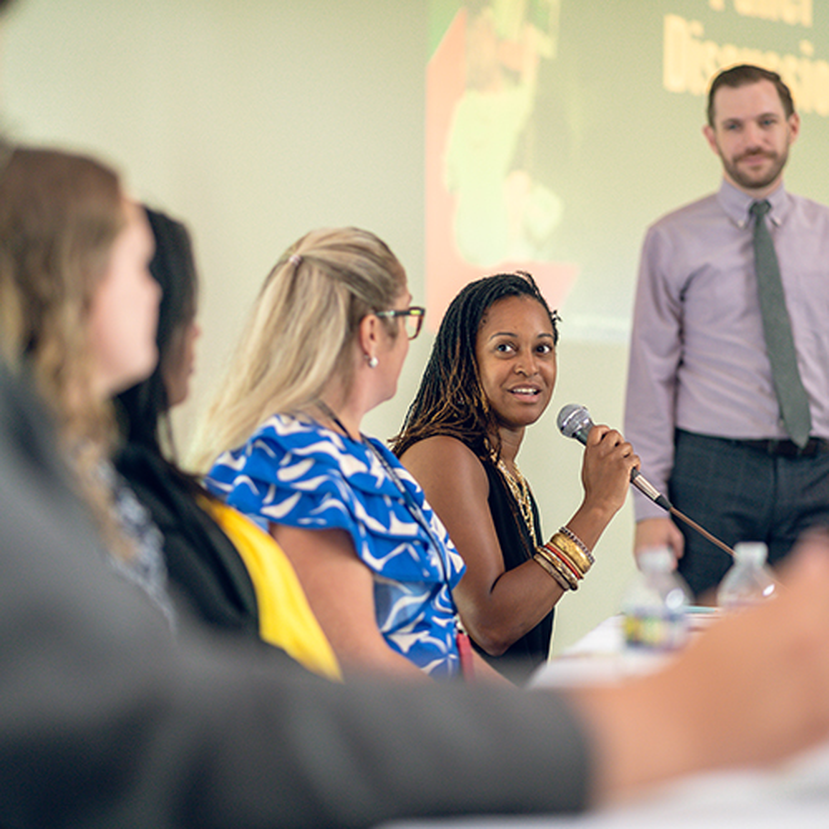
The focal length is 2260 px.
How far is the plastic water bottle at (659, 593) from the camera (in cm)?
309.2
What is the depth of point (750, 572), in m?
3.41
